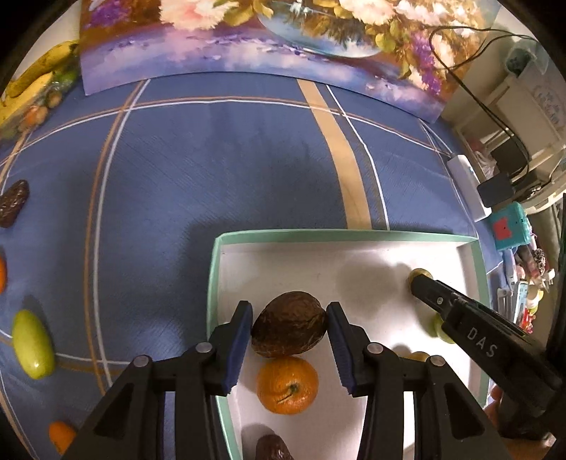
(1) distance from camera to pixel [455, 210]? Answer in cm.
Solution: Roughly 23.5 cm.
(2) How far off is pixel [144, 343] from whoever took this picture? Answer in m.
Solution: Roughly 0.104 m.
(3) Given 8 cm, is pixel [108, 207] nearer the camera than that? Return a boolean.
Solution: False
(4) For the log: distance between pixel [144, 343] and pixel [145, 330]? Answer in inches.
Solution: Roughly 0.4 in.
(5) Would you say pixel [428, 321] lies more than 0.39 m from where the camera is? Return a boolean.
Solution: False
